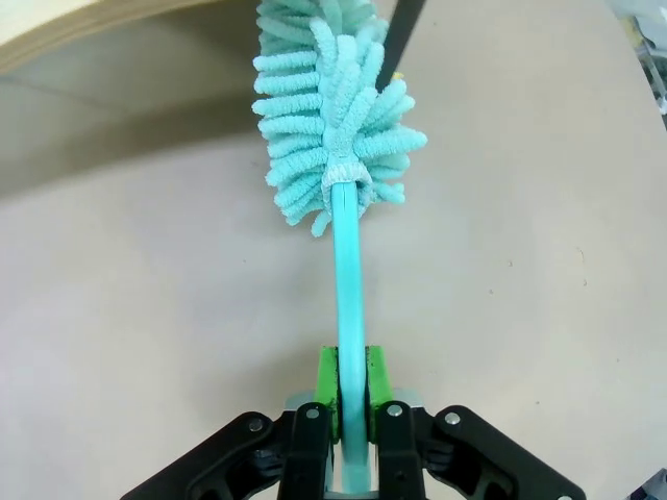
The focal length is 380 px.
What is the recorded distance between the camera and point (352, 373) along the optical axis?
0.124 meters

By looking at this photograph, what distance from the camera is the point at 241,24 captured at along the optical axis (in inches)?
10.01

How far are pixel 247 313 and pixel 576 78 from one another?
37.4 cm

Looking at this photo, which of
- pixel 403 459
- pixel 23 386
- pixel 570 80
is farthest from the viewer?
pixel 570 80

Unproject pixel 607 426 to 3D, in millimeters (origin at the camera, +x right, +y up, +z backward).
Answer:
(261, -160, -262)

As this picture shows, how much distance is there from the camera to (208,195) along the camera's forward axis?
9.50 inches

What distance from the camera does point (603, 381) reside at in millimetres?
265

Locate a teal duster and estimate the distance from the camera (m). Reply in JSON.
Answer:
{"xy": [330, 115], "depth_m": 0.133}

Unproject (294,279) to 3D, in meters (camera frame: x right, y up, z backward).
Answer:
(-0.024, -0.014, -0.243)

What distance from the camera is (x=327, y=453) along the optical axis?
88 millimetres

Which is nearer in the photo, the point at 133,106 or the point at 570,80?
the point at 133,106

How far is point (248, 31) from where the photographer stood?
0.254m

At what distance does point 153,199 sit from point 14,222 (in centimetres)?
13.2

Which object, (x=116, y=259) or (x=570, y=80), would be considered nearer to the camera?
(x=116, y=259)

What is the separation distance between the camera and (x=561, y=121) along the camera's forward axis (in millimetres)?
281

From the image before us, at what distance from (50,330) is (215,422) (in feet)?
0.465

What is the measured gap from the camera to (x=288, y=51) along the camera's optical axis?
0.138 m

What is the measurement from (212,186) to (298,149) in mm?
120
